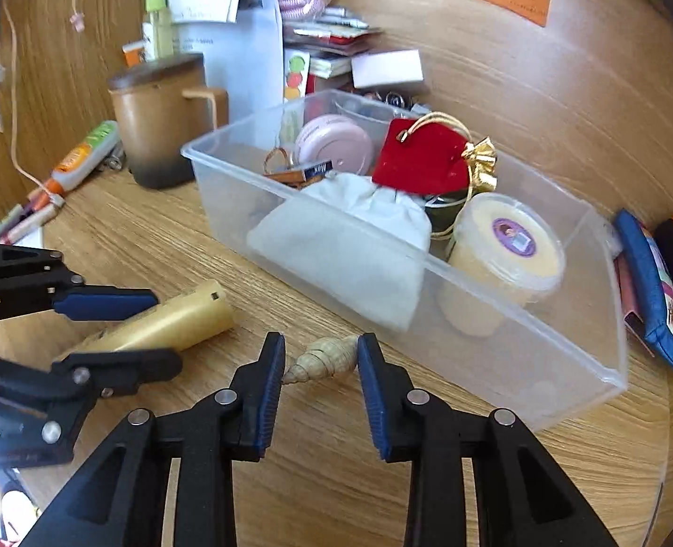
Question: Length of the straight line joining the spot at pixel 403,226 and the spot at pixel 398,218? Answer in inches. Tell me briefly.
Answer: Estimated: 0.2 inches.

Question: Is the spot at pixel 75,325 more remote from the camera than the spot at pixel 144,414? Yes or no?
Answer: Yes

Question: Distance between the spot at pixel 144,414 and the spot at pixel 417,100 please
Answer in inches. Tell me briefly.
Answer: Approximately 13.3 inches.

